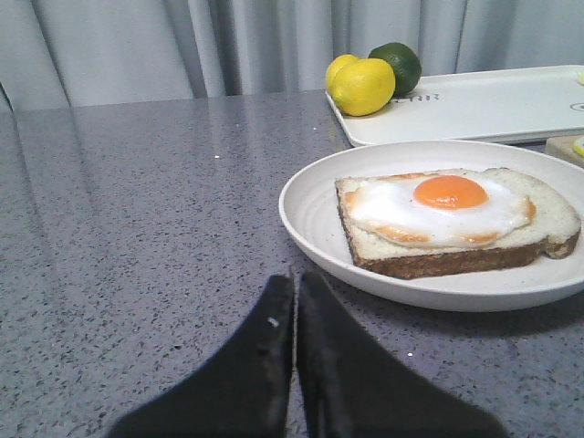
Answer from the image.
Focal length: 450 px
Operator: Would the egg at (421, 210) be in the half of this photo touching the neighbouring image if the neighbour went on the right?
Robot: yes
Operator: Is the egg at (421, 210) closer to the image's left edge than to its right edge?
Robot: no
